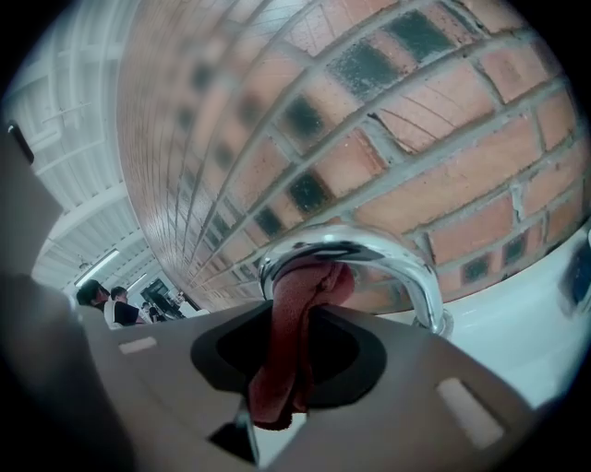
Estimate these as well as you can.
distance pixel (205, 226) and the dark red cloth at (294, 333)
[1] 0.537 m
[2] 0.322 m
2
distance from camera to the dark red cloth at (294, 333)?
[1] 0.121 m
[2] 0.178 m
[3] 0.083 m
3
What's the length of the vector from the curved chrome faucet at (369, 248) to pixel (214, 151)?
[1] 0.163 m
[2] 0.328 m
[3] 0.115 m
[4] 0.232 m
4
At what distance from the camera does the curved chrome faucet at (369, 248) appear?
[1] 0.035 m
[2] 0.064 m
2
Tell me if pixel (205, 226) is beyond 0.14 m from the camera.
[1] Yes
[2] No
1
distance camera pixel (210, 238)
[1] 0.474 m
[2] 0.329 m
2
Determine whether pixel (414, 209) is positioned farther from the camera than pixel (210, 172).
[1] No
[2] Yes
1
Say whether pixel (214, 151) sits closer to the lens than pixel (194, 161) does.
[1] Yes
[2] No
1
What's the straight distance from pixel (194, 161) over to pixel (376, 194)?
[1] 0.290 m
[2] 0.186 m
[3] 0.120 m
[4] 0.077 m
1
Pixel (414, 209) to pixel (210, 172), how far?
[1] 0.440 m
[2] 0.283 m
2
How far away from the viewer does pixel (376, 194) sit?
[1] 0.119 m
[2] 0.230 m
1
